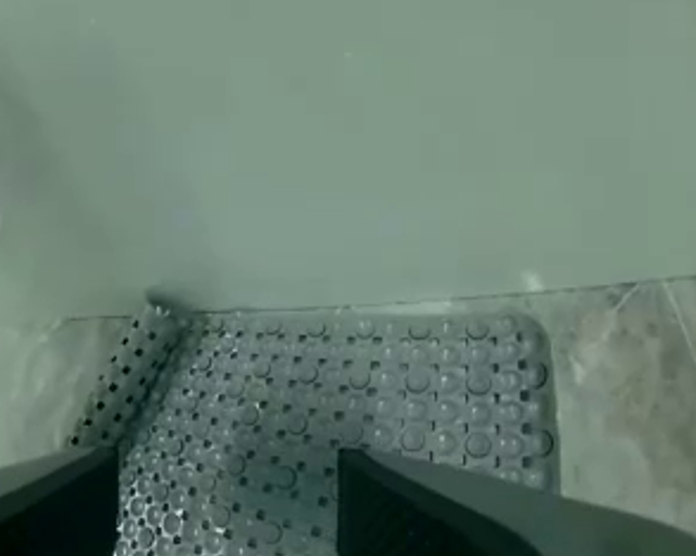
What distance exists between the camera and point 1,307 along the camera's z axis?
20.41 inches

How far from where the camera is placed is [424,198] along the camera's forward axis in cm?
28.8

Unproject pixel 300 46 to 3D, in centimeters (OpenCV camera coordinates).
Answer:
(-2.1, -14.2, 20.0)

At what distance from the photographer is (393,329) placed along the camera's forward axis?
376 mm

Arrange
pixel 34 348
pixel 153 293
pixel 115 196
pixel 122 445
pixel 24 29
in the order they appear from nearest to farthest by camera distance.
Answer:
pixel 24 29 → pixel 115 196 → pixel 122 445 → pixel 153 293 → pixel 34 348

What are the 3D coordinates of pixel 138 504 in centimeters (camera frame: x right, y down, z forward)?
(-21.4, 25.8, 31.1)

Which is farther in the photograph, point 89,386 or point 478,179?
point 89,386

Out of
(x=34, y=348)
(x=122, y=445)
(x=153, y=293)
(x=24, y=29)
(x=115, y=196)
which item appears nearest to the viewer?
(x=24, y=29)

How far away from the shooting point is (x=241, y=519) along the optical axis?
291mm

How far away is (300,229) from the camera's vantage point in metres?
0.321

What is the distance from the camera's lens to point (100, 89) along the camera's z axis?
20.9 centimetres

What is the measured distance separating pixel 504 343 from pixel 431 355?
6.9 cm

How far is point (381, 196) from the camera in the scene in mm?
289

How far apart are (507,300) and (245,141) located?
28.8 centimetres

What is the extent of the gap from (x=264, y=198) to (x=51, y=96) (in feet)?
0.672

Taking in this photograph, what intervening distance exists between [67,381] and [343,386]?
455mm

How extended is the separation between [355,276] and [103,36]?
11.83 inches

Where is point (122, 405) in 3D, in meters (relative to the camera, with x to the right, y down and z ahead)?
(-0.258, 0.156, 0.353)

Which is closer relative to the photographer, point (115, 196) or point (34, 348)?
point (115, 196)

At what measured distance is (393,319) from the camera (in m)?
0.382

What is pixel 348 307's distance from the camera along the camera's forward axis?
40.6 centimetres

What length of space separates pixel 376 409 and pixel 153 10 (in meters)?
0.363

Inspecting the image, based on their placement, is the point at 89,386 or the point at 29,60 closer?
the point at 29,60
